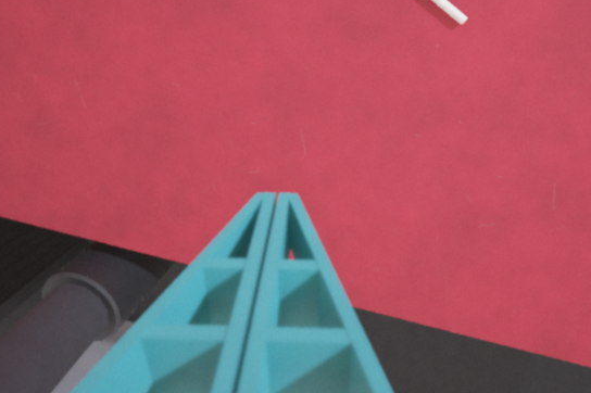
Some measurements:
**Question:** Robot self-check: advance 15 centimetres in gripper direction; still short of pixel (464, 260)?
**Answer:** yes

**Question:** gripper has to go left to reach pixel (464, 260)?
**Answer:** no

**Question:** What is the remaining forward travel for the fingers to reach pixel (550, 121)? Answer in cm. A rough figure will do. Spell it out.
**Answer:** twenty-two centimetres

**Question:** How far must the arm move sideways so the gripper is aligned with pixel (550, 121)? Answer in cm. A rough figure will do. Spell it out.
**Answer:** right by seventeen centimetres

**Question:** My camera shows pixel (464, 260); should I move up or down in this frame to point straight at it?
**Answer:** down

